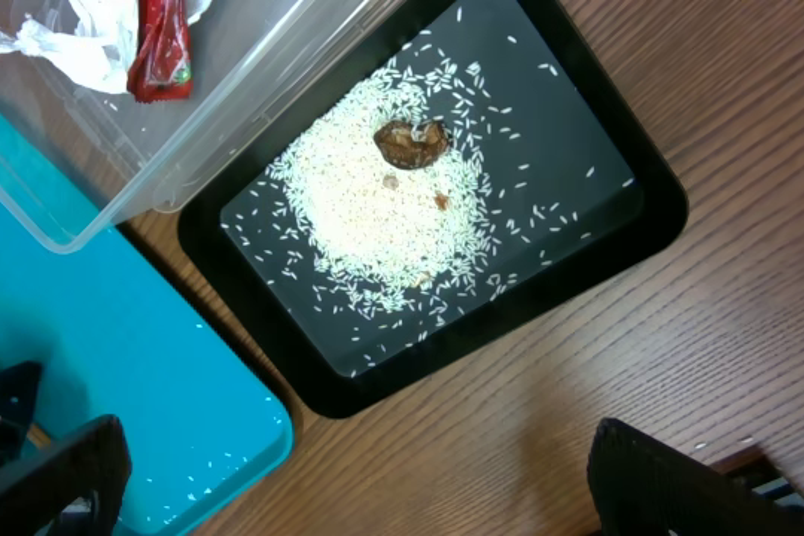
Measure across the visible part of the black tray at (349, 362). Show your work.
Physical size ≈ 28.4 cm
Edges: (241, 321), (606, 77)
Apparent size = √((606 - 241)² + (321 - 77)²) = 439 px
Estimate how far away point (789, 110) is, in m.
0.251
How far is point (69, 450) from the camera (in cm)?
7.7
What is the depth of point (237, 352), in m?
0.404
